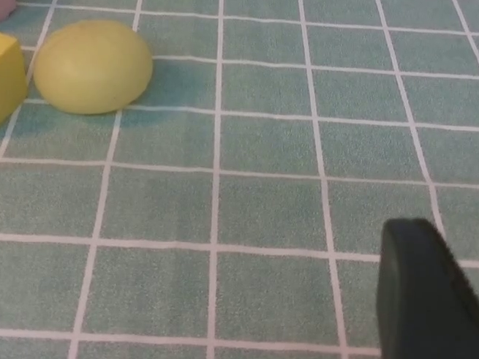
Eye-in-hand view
Q: Before I pick it up, is the yellow-green bun wider than 9 cm? Reply YES or NO.
A: NO
Q: What's the distance from my viewpoint to the yellow-green bun?
A: 30 cm
